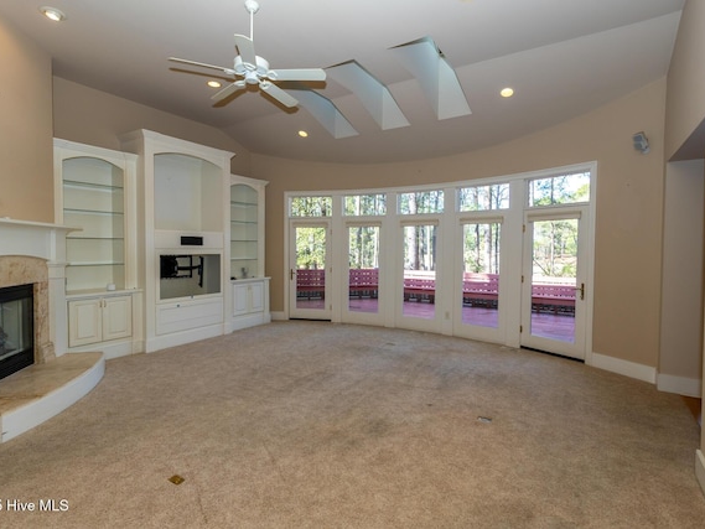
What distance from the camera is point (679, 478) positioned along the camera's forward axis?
2332 millimetres

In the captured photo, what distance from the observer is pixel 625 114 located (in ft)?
13.6

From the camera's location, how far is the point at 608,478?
2327mm

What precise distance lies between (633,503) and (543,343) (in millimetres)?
3190

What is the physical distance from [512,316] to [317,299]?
3459 mm

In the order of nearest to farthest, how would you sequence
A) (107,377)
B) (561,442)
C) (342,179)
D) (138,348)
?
(561,442) < (107,377) < (138,348) < (342,179)

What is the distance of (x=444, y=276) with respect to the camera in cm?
612

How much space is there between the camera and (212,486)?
2.23m

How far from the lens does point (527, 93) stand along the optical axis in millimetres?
4364

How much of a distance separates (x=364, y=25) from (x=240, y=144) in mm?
4167

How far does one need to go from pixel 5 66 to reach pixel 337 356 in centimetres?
441

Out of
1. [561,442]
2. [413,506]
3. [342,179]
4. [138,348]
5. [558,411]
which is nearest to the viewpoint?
[413,506]

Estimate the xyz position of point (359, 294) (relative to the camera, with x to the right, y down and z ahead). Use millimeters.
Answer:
(136, 541, 6984)

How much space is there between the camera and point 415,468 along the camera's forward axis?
2413 mm

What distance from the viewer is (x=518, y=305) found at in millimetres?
5332

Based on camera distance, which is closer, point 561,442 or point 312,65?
point 561,442

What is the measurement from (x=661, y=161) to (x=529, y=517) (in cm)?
373

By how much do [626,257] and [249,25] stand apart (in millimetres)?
4513

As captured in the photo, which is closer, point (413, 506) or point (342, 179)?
point (413, 506)

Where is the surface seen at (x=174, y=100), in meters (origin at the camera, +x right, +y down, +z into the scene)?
(-2.46, -2.25, 5.31)

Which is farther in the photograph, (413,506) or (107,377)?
(107,377)

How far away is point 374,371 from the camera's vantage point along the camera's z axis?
14.3 feet

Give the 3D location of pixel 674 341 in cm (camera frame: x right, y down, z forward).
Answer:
(312, 74, 371)
